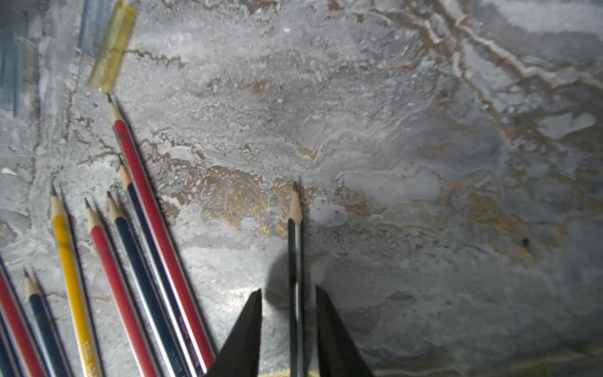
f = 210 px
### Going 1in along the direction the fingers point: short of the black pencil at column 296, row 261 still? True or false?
false

